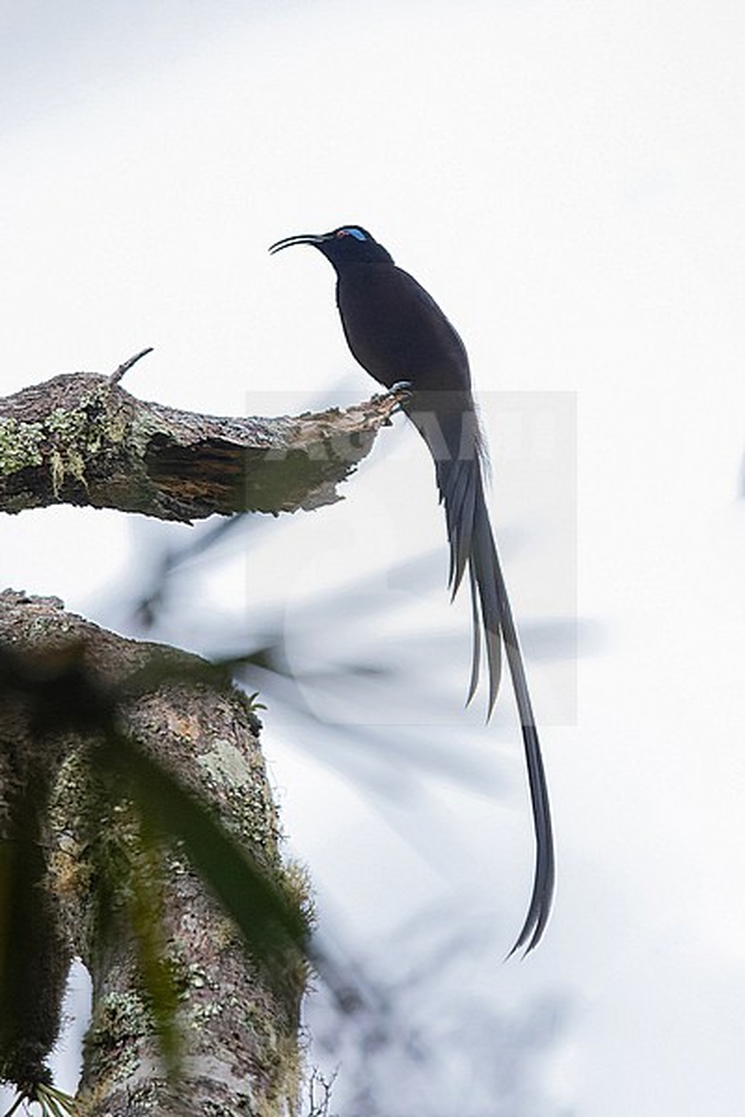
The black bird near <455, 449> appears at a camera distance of 2.2 meters.
